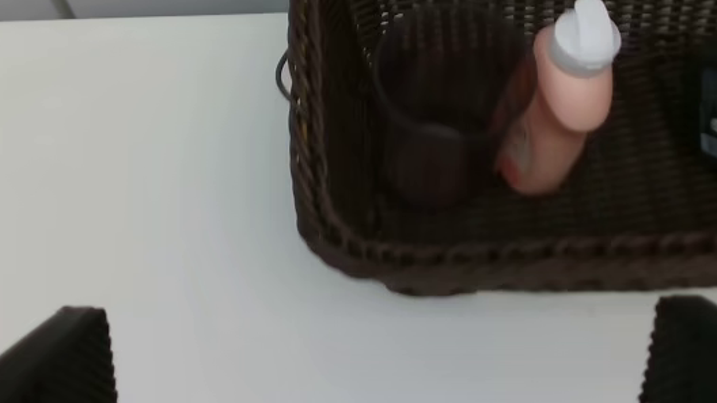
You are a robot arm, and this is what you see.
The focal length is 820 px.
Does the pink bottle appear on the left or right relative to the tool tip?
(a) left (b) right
b
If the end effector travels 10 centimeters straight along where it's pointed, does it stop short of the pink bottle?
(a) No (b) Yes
b
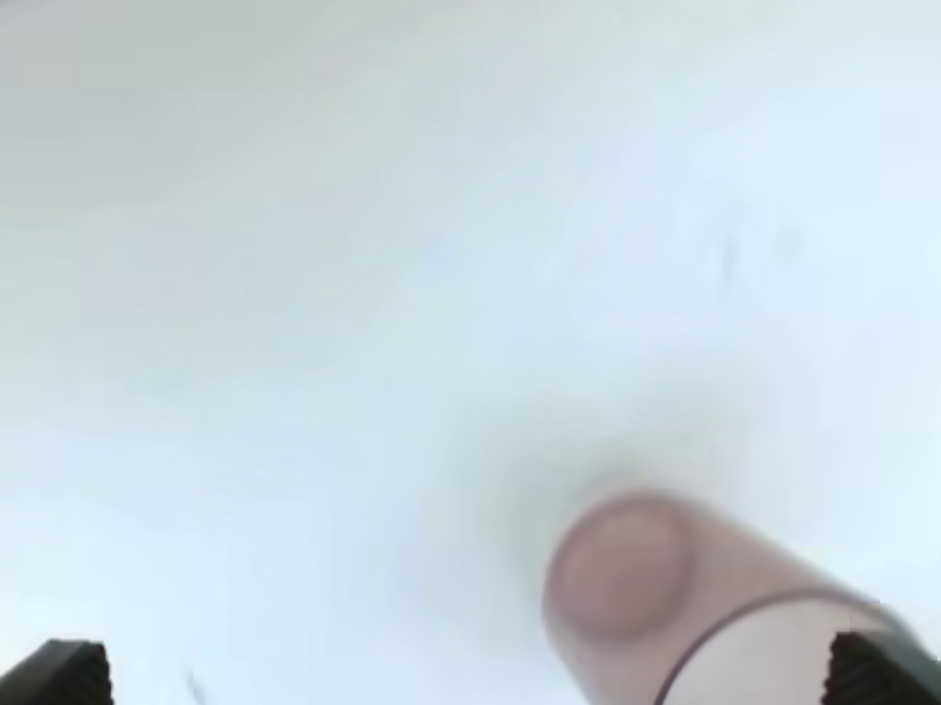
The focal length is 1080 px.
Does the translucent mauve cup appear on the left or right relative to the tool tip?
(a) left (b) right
b
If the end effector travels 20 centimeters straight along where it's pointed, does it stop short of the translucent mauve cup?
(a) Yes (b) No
b
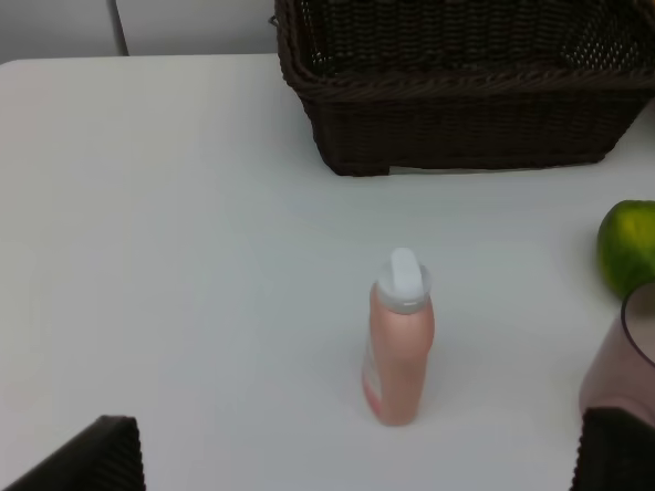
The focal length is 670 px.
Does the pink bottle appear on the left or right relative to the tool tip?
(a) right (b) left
a
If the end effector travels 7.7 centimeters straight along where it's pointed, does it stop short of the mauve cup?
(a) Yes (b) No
a
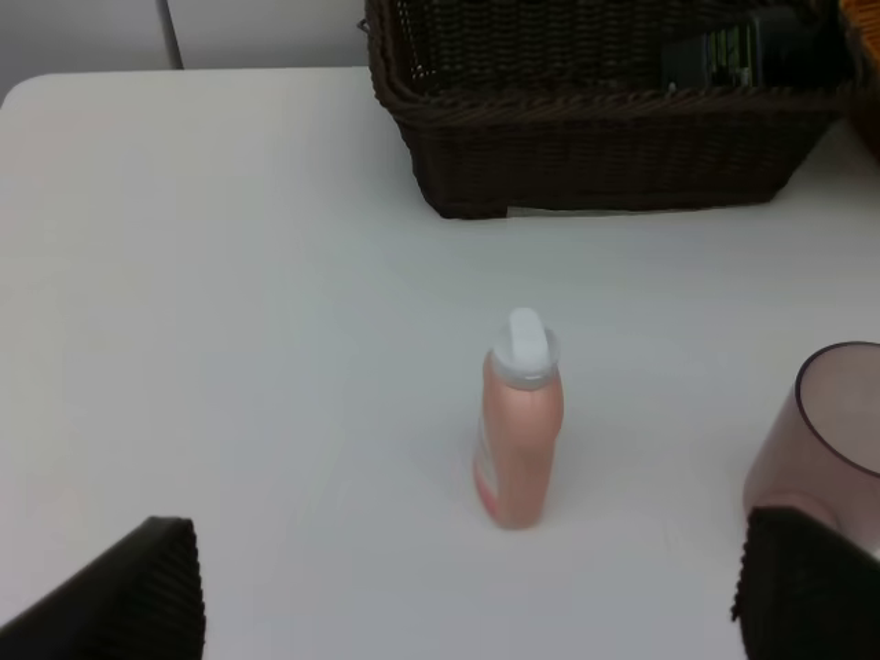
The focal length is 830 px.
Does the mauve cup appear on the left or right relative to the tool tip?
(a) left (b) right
b
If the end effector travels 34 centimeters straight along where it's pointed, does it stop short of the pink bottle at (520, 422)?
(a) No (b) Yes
a
